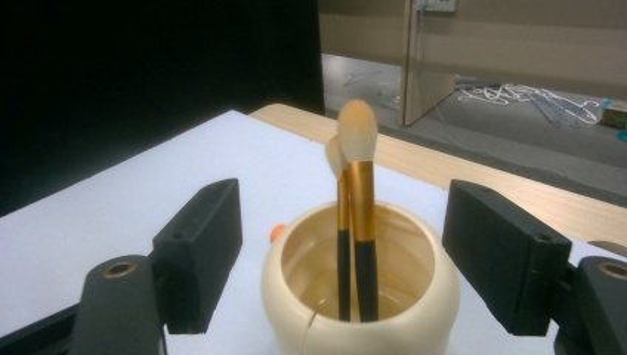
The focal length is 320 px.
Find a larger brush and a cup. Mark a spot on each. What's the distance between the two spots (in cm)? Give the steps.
Larger brush: at (358, 130), depth: about 17.8 cm
Cup: at (419, 281), depth: about 18.9 cm
Gap across the image: about 9.5 cm
Depth gap = 18.9 - 17.8 = 1.1 cm
Total distance = sqrt(gap across the image^2 + depth gap^2) = sqrt(9.5^2 + 1.1^2) = 9.6 cm
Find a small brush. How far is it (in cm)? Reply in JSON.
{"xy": [336, 159], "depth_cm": 18.7}
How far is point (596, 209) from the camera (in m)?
0.327
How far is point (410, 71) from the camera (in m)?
1.611
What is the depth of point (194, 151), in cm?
46.7
